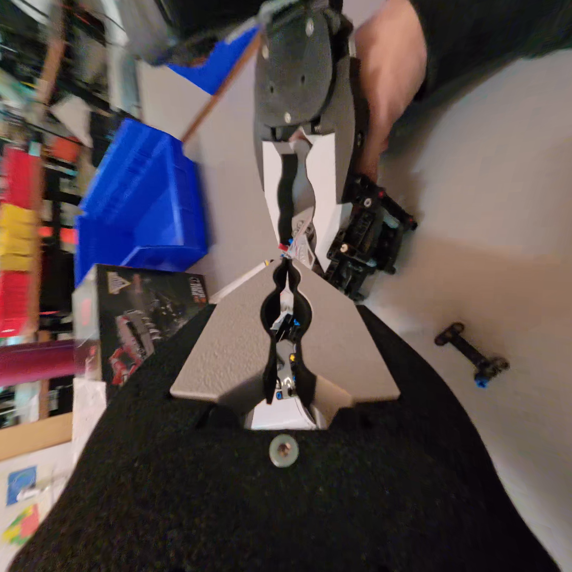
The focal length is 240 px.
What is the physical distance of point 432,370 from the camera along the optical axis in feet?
0.237

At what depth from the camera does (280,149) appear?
0.604ft

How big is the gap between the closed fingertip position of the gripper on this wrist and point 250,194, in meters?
0.213

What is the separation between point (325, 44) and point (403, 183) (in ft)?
0.405

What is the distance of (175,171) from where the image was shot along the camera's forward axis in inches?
14.42

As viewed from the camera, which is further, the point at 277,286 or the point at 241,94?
the point at 241,94

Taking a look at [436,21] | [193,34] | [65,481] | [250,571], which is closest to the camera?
[250,571]

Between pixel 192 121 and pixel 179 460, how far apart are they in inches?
21.01

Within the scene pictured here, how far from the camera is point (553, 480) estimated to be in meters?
0.145

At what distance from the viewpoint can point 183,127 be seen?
1.499 feet

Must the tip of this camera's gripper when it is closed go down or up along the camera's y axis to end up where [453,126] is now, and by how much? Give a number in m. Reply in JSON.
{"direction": "up", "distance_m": 0.111}

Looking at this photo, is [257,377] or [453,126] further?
[453,126]

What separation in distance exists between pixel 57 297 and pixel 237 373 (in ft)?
6.294

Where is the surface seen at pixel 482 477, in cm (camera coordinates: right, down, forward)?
(4.1, 4.0, 5.0)

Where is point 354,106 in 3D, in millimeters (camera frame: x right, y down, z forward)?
(37, -96, 128)

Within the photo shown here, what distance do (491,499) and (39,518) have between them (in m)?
0.433

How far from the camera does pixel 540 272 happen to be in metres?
0.154

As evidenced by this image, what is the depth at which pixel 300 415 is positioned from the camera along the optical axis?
249 mm

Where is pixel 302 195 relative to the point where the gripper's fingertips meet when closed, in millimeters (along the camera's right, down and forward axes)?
(15, -70, 70)

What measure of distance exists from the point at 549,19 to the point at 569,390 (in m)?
0.212

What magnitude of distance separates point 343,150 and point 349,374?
0.127 meters

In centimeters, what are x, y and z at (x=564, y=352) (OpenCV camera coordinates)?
(16.9, 4.1, 14.6)

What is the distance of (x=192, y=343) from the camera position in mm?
80

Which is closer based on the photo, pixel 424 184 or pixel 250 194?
pixel 424 184

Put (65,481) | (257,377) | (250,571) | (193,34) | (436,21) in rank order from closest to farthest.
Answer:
(250,571), (257,377), (193,34), (436,21), (65,481)

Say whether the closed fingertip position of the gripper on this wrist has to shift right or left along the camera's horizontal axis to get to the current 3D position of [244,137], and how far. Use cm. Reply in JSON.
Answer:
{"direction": "left", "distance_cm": 6.0}

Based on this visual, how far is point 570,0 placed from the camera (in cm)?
12.6
